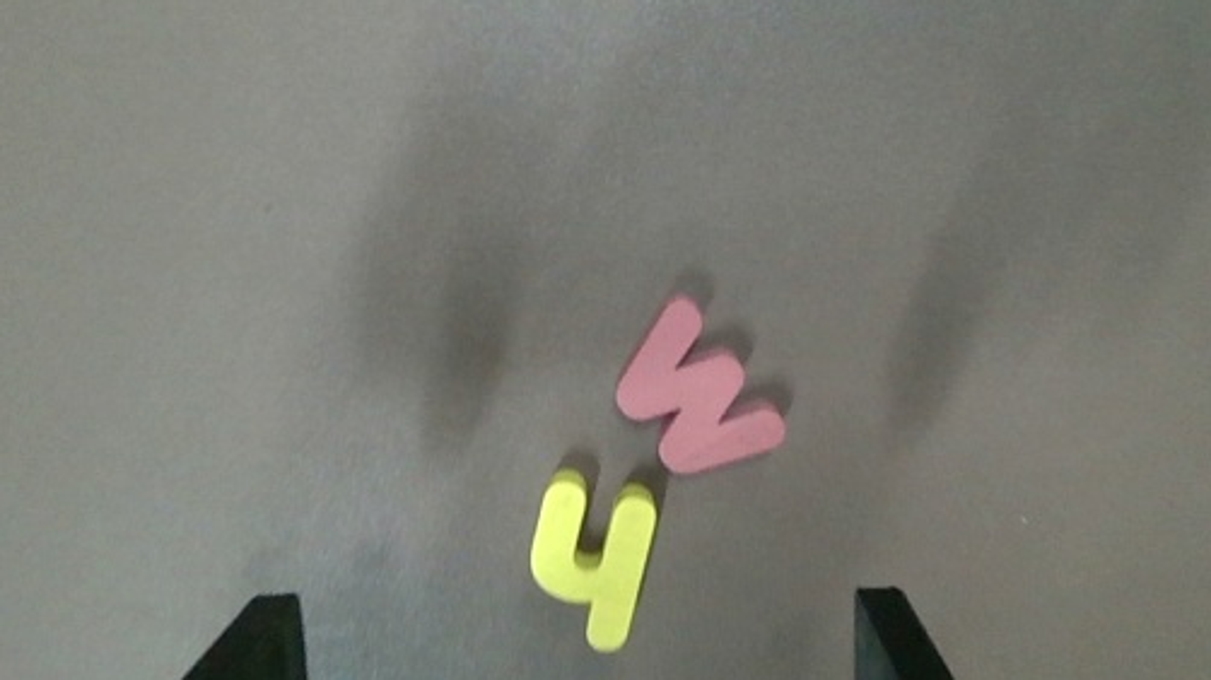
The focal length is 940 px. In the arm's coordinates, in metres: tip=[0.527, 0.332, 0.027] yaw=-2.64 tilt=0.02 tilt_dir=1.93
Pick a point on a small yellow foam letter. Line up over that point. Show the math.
Small yellow foam letter: at (601, 579)
Where the gripper would land: (587, 543)
Offset right in the picture ≈ 0.003 m
Offset up in the picture ≈ -0.007 m
Picture right, in the arm's axes = (cos(yaw), sin(yaw)) = (cos(-2.64), sin(-2.64)) = (-0.877, -0.481)
Picture up, in the arm's axes = (-sin(yaw), cos(yaw)) = (0.481, -0.877)
Move = offset right × picture right + offset up × picture up = 0.003 × (-0.877, -0.481) + (-0.007) × (0.481, -0.877) = (-0.006, 0.005) m
Target = tip + move = (0.527, 0.332) + (-0.006, 0.005) = (0.521, 0.337) m
Distance to move = √((-0.006)² + 0.005²) = 0.008 m
Lined up to begin with (within 0.02 m)? 0.008 < 0.02, so yes
